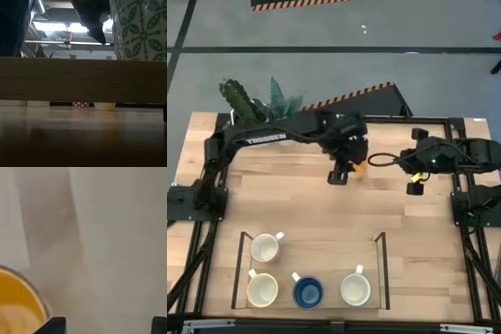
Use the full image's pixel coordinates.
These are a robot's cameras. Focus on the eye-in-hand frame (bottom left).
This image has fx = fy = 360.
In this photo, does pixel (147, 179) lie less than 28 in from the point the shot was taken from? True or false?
true
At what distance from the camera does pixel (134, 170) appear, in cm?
Approximately 33.5 cm.
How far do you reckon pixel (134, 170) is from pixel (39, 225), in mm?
Just about 100 mm.
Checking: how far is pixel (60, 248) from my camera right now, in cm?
32.1 cm.
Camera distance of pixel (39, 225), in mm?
Roughly 326 mm from the viewpoint.
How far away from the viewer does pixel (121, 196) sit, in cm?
Looks like 33.0 cm.
